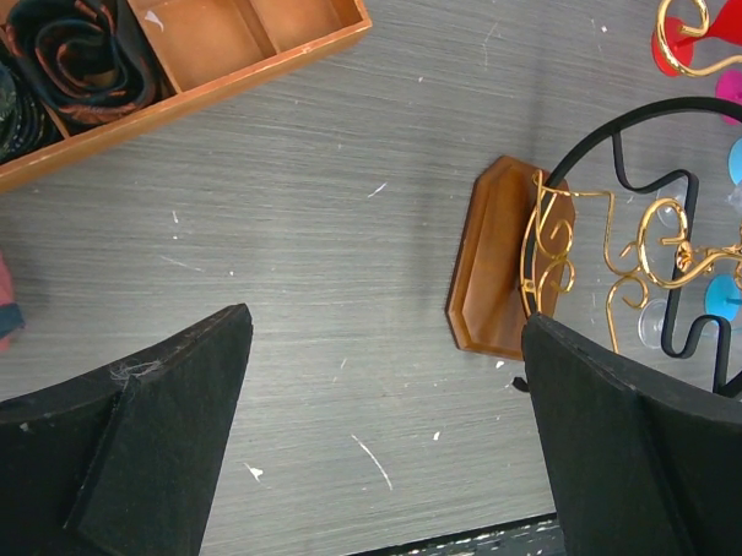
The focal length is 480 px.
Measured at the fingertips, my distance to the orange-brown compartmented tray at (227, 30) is thirty-seven centimetres.
